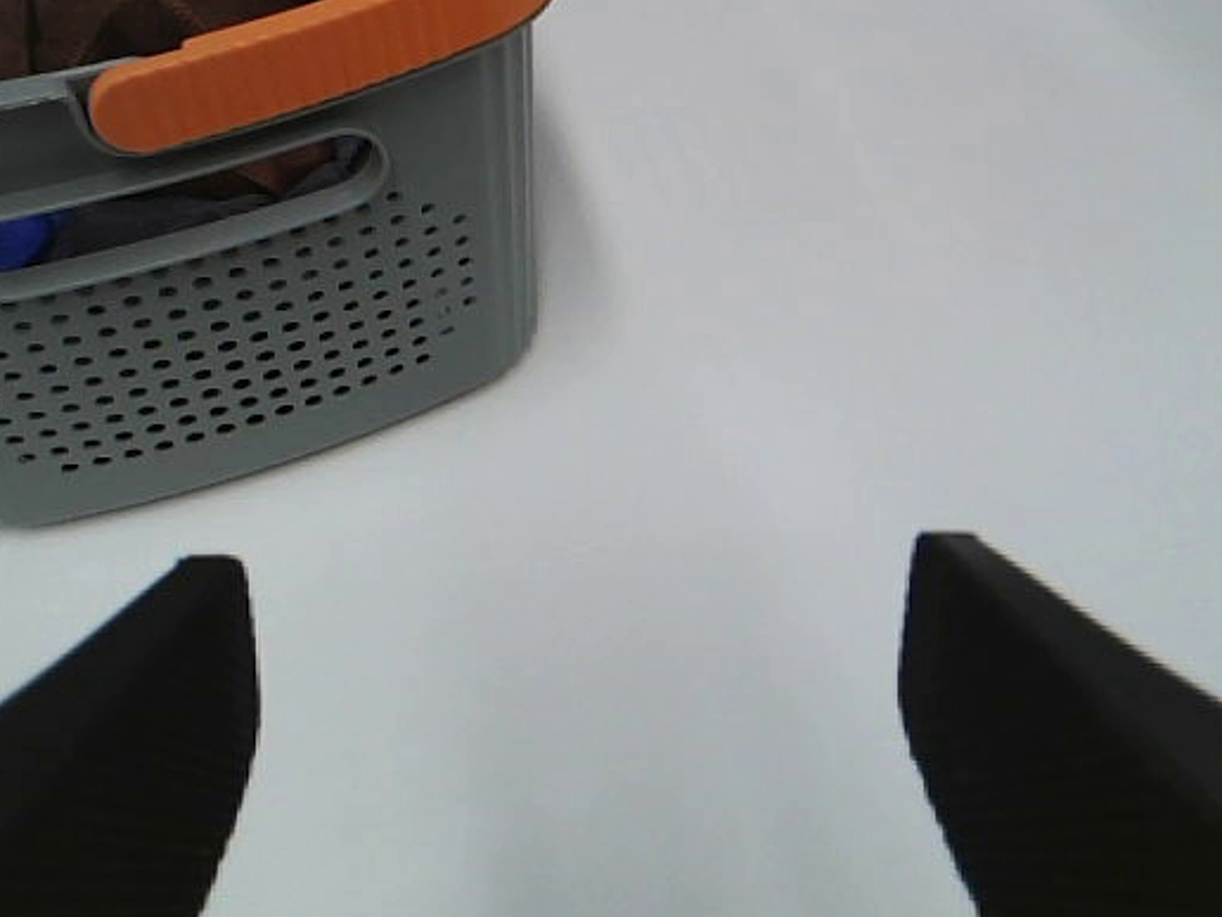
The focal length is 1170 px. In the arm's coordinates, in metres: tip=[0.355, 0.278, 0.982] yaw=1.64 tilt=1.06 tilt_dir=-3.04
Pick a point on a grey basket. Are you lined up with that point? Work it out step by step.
Grey basket: pixel (219, 347)
Where the gripper would land, going straight down: below the image
Gap right in the image ~ -0.115 m
Gap up in the image ~ 0.178 m
Image right, in the arm's axes = (cos(yaw), sin(yaw)) = (cos(1.64), sin(1.64)) = (-0.069, 0.998)
Image up, in the arm's axes = (-sin(yaw), cos(yaw)) = (-0.998, -0.069)
Move = gap right * image right + gap up * image up = -0.115 * (-0.069, 0.998) + 0.178 * (-0.998, -0.069) = (-0.170, -0.127) m
Target = tip + move = (0.355, 0.278) + (-0.170, -0.127) = (0.185, 0.151) m
Length of the move = sqrt((-0.170)**2 + (-0.127)**2) = 0.212 m
Lined up (within 0.02 m)? 0.212 >= 0.02, so no
